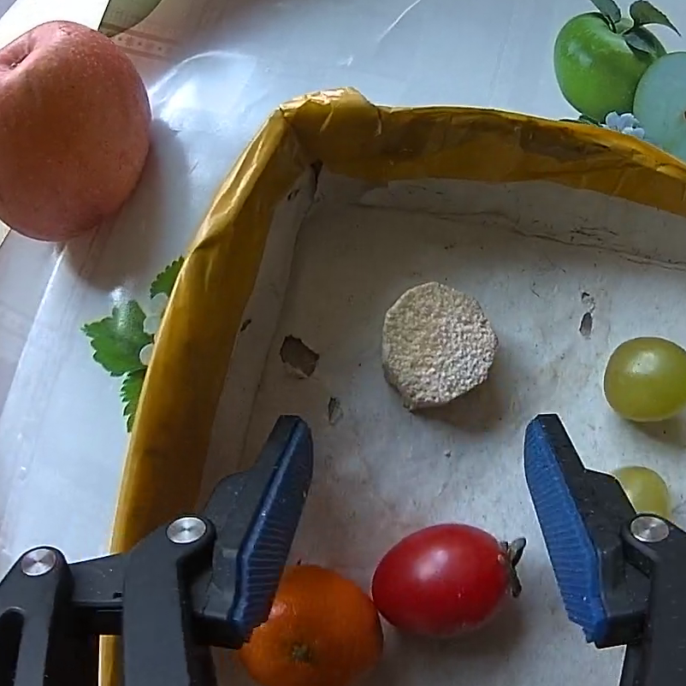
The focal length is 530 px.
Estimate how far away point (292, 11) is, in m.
0.184
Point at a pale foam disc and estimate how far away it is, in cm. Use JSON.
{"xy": [440, 357], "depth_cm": 13.2}
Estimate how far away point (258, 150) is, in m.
0.116
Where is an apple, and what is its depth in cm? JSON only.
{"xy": [55, 129], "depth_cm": 12.2}
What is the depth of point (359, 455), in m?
0.137
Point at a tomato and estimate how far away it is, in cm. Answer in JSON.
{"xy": [444, 578], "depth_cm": 10.5}
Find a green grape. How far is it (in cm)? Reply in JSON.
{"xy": [651, 379], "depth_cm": 13.1}
